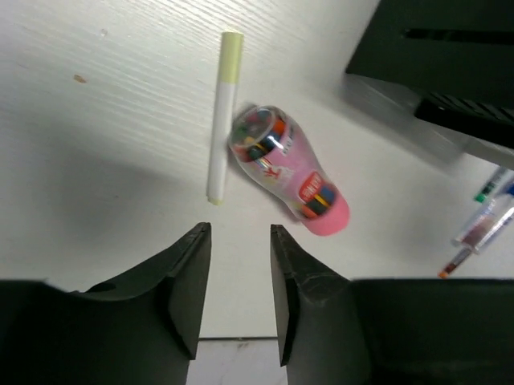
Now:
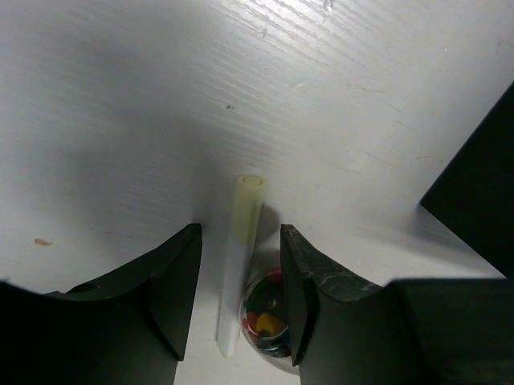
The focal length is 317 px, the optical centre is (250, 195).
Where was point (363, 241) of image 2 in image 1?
[309, 102]
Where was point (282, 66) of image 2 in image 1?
out of view
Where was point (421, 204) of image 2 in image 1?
[346, 72]
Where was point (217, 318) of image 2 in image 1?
[207, 170]
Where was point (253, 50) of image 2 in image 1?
out of view
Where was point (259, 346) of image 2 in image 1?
[247, 155]
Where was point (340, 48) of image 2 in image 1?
out of view
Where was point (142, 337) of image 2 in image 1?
on the gripper
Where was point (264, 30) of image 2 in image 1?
out of view
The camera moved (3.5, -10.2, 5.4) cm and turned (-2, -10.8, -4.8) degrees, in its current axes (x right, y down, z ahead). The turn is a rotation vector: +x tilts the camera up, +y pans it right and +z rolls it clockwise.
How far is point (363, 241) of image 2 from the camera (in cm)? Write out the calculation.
In image 1: (309, 102)
Lens distortion: small
Without the rotation = (309, 102) rotated by (2, 10.8, 4.8) degrees = (384, 92)
Parallax in y = 92 - 241 = -149 px
Pixels from centre = 92 - 195 = -103 px
Depth = (focal length × move down - pixels from centre × move ahead) / parallax = (317 × (-10.2) - (-103) × 5.4) / (-149) = (-3233.4 - (-556.2)) / (-149) = -2677.2 / (-149) = 18.0 cm
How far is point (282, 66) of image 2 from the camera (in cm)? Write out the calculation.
In image 1: out of view, so can't triangulate
Depth ≈ 11.9 cm
